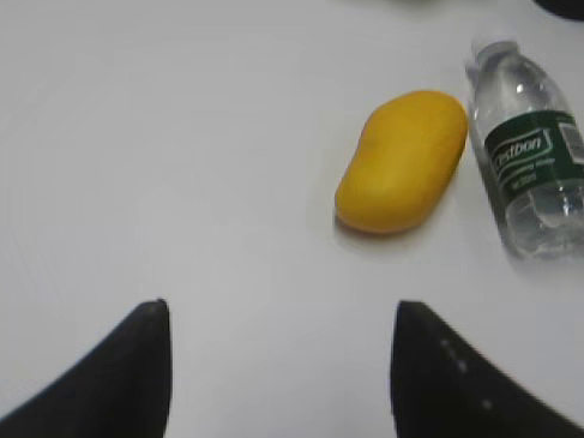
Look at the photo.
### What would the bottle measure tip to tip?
Approx. 0.160 meters

